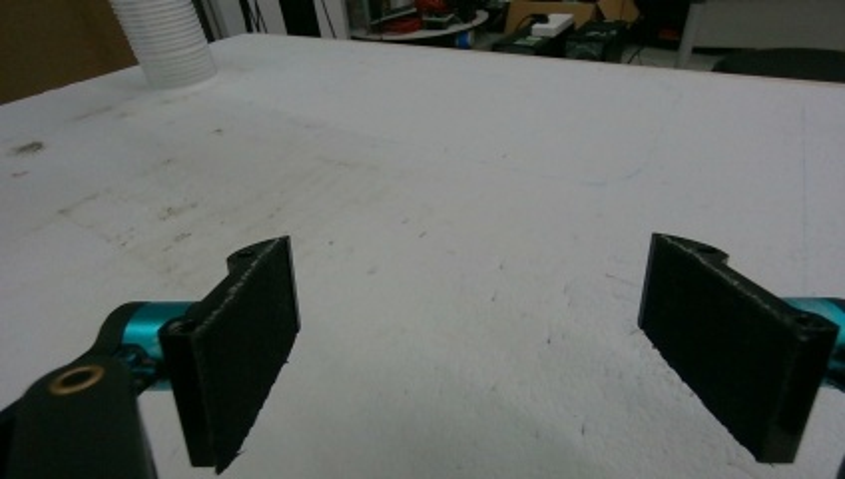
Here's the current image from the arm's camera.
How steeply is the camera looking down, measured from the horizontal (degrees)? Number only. 38
